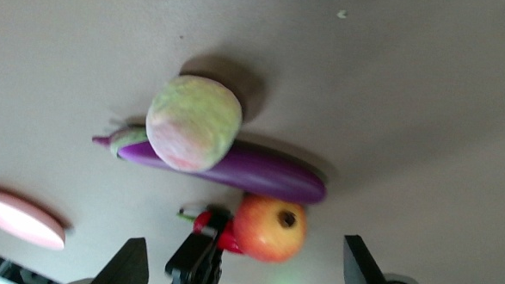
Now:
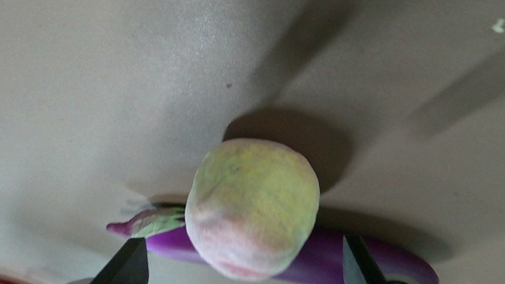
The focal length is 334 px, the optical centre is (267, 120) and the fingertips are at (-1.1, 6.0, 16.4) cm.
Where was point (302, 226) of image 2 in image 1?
[220, 134]
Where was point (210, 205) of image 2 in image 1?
[161, 115]
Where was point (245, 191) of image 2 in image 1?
[184, 108]
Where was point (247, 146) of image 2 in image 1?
[191, 80]
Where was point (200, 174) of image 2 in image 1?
[157, 96]
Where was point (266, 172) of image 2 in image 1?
[200, 97]
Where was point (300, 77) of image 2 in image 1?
[228, 34]
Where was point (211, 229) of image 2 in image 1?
[160, 130]
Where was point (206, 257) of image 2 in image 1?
[157, 152]
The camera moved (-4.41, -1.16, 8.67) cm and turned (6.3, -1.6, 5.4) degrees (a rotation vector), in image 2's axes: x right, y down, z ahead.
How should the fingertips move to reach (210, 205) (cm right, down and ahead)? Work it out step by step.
Same point in image 1: (161, 115)
Lens distortion: small
With the camera's turn undone = (161, 115) rotated by (-6.3, 1.6, -5.4) degrees = (172, 161)
Disparity in y = 161 - 205 = -44 px
Pixels from centre = 161 - 120 = 41 px
Depth = (focal length × move down - pixels from centre × move ahead) / disparity = (334 × (-1.16) - 41 × 8.67) / (-44) = (-387.44 - 355.47) / (-44) = -742.91 / (-44) = 16.9 cm
Right of the camera = (x - centre x) × depth / focal length = (210 - 267) × 16.9 / 334 = -2.9 cm
Down from the camera = (y - centre y) × depth / focal length = (205 - 120) × 16.9 / 334 = 4.3 cm
Offset = (right, down, depth) - fingertips = (-2.9, 4.3, 16.9) - (-1.1, 6.0, 16.4) = (-1.8, -1.7, 0.5) cm
Between the fingers? maybe
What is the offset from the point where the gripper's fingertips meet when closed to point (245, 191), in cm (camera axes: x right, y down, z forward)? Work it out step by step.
Same point in image 1: (184, 108)
Lens distortion: small
With the camera's turn undone = (184, 108) rotated by (-6.3, 1.6, -5.4) degrees = (195, 152)
Disparity in x = 195 - 245 = -50 px
Pixels from centre = 195 - 267 = -72 px
Depth = (focal length × move right - pixels from centre × move ahead) / disparity = (334 × (-4.41) - (-72) × 8.67) / (-50) = (-1472.94 - (-624.24)) / (-50) = -848.7 / (-50) = 17.0 cm
Right of the camera = (x - centre x) × depth / focal length = (245 - 267) × 17.0 / 334 = -1.1 cm
Down from the camera = (y - centre y) × depth / focal length = (191 - 120) × 17.0 / 334 = 3.6 cm
Offset = (right, down, depth) - fingertips = (-1.1, 3.6, 17.0) - (-1.1, 6.0, 16.4) = (0.0, -2.4, 0.6) cm
Between the fingers? no
